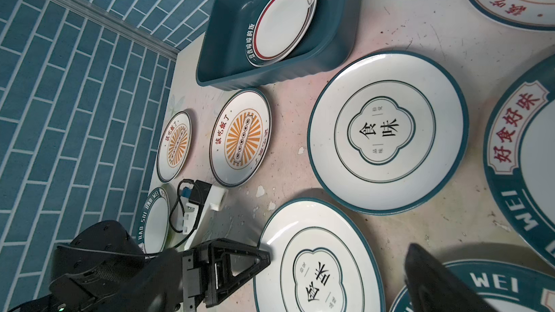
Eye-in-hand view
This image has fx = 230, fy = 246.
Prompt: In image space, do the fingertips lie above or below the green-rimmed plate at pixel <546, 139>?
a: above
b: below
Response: b

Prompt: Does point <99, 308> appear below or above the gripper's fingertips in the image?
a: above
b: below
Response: b

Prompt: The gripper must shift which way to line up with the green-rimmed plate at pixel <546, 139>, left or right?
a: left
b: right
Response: b

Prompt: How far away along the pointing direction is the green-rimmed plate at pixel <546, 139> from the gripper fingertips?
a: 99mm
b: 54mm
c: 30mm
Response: a

